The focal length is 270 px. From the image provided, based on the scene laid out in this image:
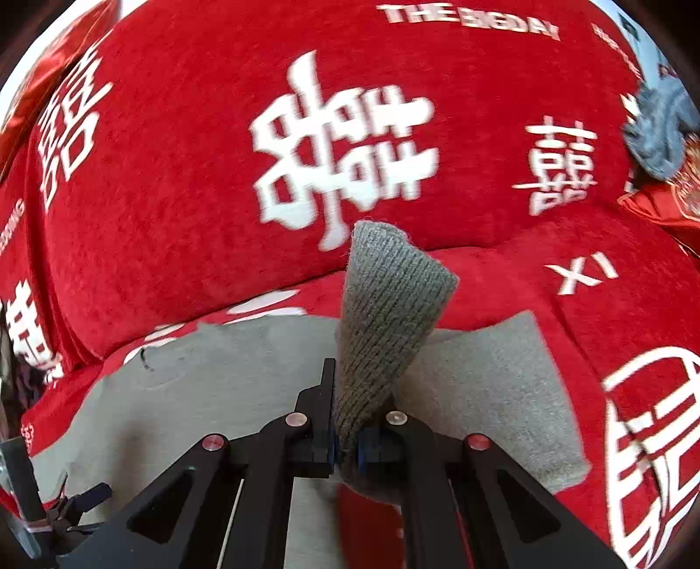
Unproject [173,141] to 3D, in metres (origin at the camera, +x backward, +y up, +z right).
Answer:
(-0.207, 0.167, -0.180)

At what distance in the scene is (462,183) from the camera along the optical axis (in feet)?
0.876

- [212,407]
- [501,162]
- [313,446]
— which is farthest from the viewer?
[501,162]

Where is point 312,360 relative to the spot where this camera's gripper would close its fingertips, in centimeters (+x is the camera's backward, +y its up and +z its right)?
(-10.3, -1.8, -2.8)

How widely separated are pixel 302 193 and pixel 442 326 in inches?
7.26

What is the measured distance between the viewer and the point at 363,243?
84 millimetres

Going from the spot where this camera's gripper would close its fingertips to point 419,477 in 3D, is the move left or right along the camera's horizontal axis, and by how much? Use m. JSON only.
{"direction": "right", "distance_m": 0.017}

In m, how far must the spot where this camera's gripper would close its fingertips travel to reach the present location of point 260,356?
0.150

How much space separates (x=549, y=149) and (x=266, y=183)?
367 mm

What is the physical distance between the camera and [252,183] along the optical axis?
0.238m

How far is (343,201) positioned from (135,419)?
0.349 m

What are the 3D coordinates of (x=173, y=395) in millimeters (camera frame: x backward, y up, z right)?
(-243, -107, -189)

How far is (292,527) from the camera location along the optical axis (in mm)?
127

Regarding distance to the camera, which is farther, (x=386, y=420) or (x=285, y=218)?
(x=285, y=218)

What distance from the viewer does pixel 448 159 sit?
25.1 cm

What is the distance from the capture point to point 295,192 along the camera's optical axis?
0.246 meters

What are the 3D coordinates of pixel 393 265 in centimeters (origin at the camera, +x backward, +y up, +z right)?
(-7.5, 0.9, 1.4)

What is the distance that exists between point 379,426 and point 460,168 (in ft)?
0.941

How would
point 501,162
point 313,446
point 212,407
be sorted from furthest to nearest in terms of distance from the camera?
point 501,162 > point 212,407 > point 313,446

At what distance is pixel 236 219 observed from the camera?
254mm

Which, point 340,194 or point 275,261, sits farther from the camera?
point 275,261

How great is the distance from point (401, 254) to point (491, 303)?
8.50 inches

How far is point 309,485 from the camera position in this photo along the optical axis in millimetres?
148

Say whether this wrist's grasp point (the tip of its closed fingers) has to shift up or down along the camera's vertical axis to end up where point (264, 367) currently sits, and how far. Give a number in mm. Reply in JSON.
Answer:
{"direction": "down", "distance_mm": 29}

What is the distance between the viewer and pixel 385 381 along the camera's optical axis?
2.84 inches

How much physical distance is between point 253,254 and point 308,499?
0.794ft

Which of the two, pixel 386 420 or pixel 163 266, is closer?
pixel 386 420
